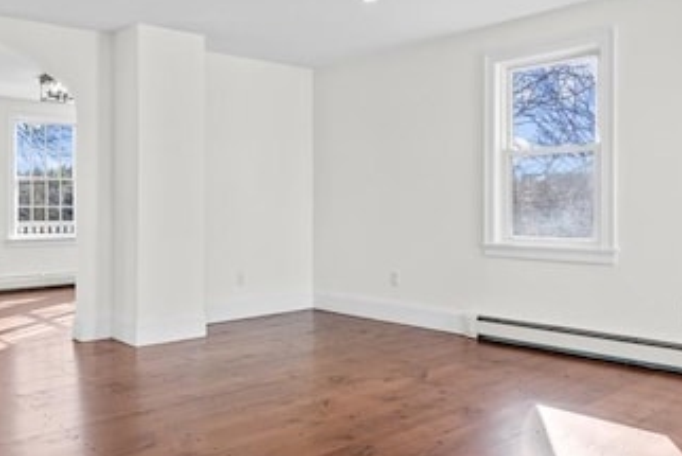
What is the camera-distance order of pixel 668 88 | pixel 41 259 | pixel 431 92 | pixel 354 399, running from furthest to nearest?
pixel 41 259 > pixel 431 92 > pixel 668 88 > pixel 354 399

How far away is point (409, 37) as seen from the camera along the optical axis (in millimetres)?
5895

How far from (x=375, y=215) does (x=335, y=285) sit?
0.93 meters

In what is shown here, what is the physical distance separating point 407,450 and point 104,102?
3.81 m

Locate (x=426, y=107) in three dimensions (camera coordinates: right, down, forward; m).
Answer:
(0.75, -1.12, 6.13)

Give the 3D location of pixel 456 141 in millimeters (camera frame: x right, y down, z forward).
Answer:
(978, -778, 5951)

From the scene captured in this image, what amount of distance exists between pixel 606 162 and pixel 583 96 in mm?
575

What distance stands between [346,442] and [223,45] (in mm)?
3974

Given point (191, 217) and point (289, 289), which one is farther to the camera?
point (289, 289)

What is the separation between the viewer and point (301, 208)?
706cm

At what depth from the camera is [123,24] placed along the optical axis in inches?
199

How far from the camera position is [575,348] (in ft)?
17.2

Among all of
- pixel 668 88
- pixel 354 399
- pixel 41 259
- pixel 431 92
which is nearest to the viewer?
pixel 354 399

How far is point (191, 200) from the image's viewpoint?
218 inches

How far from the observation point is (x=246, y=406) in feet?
12.3

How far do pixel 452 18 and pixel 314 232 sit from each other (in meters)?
2.79

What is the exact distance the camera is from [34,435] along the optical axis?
3084 millimetres

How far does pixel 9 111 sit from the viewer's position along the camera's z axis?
7987 mm

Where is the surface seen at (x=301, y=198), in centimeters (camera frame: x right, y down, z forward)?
(-46, -33, 706)

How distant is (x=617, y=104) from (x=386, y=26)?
183 centimetres

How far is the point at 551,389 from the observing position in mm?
4359

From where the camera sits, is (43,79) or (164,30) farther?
(43,79)

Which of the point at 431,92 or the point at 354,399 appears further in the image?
the point at 431,92
